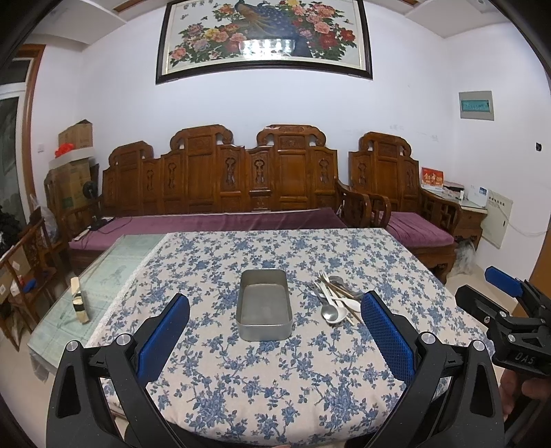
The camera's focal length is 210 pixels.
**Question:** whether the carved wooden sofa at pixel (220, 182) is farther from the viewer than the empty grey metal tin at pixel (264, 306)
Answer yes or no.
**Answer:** Yes.

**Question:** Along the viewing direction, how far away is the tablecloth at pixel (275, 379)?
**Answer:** 335 mm.

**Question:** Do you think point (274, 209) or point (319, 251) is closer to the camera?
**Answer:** Point (319, 251).

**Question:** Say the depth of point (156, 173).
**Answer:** 1495 mm.

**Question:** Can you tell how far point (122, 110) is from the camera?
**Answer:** 1304 mm.

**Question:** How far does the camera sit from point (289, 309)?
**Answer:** 493 mm.

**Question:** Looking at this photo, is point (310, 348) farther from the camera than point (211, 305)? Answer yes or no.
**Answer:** No.

